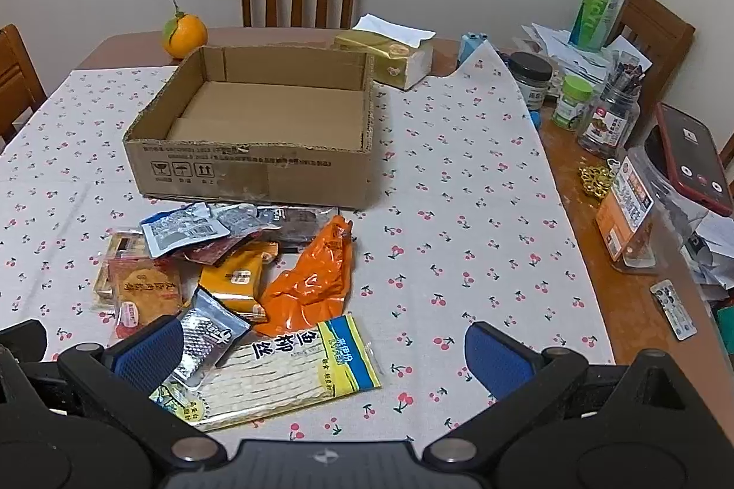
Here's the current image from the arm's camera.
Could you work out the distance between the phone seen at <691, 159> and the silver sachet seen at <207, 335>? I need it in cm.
46.5

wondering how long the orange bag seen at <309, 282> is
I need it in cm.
10.7

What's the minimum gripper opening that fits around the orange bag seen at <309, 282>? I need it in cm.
5.8

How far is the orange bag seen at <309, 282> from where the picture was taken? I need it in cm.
36.9

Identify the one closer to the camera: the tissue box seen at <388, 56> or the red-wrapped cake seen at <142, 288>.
red-wrapped cake

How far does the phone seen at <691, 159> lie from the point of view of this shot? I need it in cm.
30.6

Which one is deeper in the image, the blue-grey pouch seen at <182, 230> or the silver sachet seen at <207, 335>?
blue-grey pouch

